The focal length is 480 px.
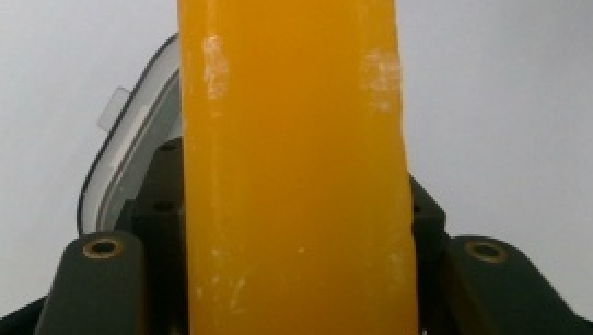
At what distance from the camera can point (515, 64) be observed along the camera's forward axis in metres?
0.282

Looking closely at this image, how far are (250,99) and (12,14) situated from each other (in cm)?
28.5

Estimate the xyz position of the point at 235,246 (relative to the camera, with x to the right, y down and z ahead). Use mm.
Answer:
(-10, 12, 71)

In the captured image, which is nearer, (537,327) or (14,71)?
(537,327)

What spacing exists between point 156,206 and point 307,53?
1.48 inches

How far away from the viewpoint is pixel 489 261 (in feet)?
0.255

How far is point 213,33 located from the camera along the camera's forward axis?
2.97 inches

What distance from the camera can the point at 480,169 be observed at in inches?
10.27

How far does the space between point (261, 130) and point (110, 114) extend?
5.46 inches

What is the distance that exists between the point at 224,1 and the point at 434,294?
0.059 metres

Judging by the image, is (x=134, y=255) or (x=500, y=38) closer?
(x=134, y=255)

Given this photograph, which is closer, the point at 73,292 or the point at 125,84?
the point at 73,292

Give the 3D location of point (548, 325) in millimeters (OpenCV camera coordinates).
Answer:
(32, 20, 65)

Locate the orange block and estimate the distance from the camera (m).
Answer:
[292, 200], 0.073 m

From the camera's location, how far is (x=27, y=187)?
0.809 feet

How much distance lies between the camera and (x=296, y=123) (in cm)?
7.5

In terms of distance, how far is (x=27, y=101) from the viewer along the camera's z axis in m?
0.264

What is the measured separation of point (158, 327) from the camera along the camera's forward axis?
81 mm

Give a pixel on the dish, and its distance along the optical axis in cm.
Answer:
(128, 149), 21.7 cm
